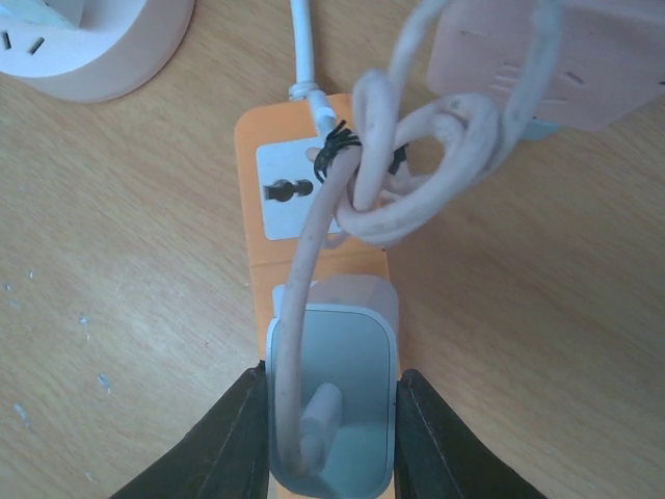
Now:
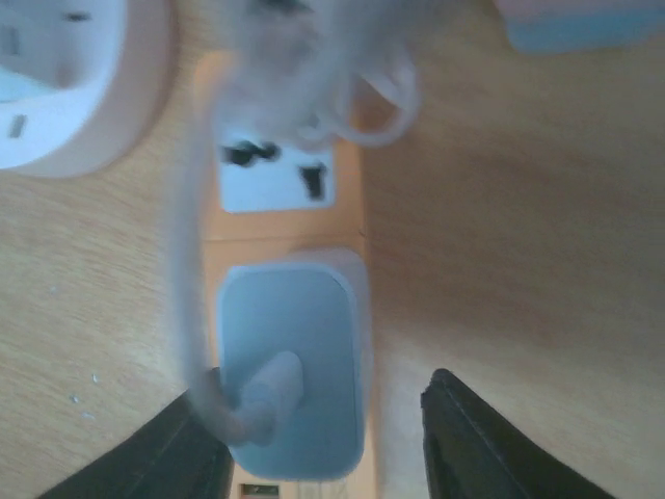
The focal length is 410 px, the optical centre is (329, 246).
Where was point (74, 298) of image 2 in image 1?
[36, 202]
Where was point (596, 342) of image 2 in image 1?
[441, 365]
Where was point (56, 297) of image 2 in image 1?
[21, 196]
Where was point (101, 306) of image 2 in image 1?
[57, 215]
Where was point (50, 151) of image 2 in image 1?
[56, 74]
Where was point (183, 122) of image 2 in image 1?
[176, 87]
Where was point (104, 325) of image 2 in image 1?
[54, 232]
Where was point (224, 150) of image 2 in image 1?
moved
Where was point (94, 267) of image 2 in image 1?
[62, 181]
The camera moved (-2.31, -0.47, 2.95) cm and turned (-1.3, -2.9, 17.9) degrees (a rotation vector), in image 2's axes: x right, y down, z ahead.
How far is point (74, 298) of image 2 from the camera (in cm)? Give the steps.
Match in image 1: (36, 202)
Lens distortion: small
Without the rotation = (36, 202) rotated by (1.3, 2.9, -17.9) degrees = (65, 280)
Shift in y = 280 - 298 = -18 px
Pixels from centre = 280 - 246 = 34 px
Depth = (focal length * move down - pixels from centre * move ahead) / shift = (410 * (-0.47) - 34 * 2.95) / (-18) = (-192.7 - 100.3) / (-18) = -293 / (-18) = 16.3 cm
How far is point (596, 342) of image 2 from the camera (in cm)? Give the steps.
Match in image 1: (441, 365)
Lens distortion: small
Without the rotation = (441, 365) rotated by (1.3, 2.9, -17.9) degrees = (493, 313)
Shift in x = 493 - 596 = -103 px
Pixels from centre = 493 - 329 = 164 px
Depth = (focal length * move right - pixels from centre * move ahead) / shift = (410 * (-2.31) - 164 * 2.95) / (-103) = (-947.1 - 483.8) / (-103) = -1430.9 / (-103) = 13.9 cm
